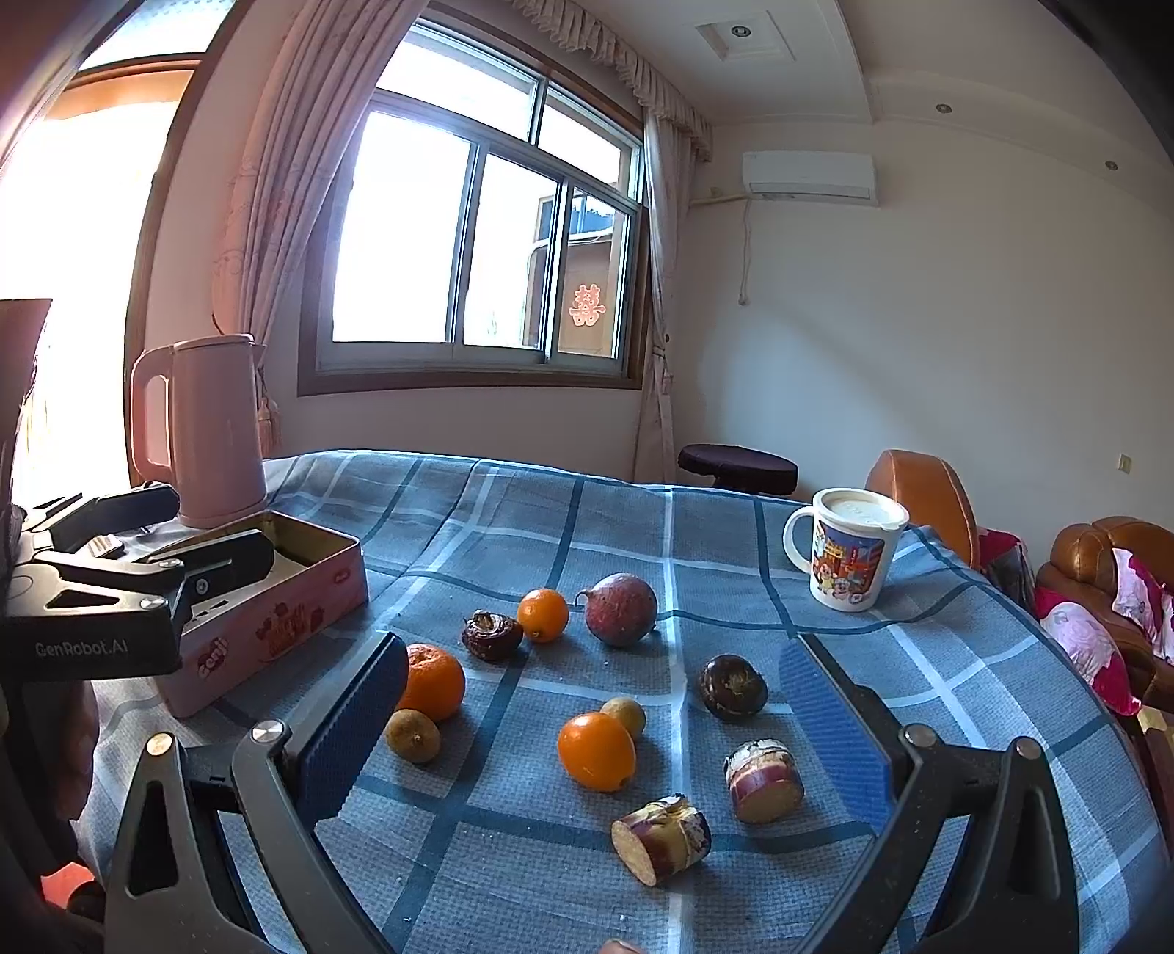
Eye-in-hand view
Query: The printed mug or the purple-red round fruit at column 621, row 604: which is more compact in the real world? Return JSON.
Result: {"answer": "purple-red round fruit"}
Query: As the camera sees it, how much left or right, up or down, and forward or back does the printed mug at column 858, row 528 need to travel to get to the blue checked cloth at column 483, row 849? Report lengths in centimetres. Use signs: + is right and up and forward. Return JSON.
Result: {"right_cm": -27.4, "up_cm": -12.5, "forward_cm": -19.3}
Query: Left or right: which way does the printed mug travel to reach the purple-red round fruit at column 621, row 604 in this shot? Return JSON.
Result: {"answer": "left"}
Query: Quick one: is the blue checked cloth at column 483, row 849 farther from the lens than the purple-red round fruit at column 621, row 604, or closer? Return JSON.
Result: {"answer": "closer"}
Query: Is the blue checked cloth at column 483, row 849 found to the left or right of the pink jug in this wrist-cam image? Return JSON.
Result: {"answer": "right"}
Query: If the robot picked up the blue checked cloth at column 483, row 849, which way would it have to carry it in the image to reach the purple-red round fruit at column 621, row 604, down or up? Return JSON.
Result: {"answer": "up"}
Query: In image coordinates, must the pink jug move up or down to reach the blue checked cloth at column 483, row 849? Return JSON.
Result: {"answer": "down"}
Query: From the camera's point of view, does the pink jug need to move closer or farther to get to the blue checked cloth at column 483, row 849? Return JSON.
Result: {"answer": "closer"}
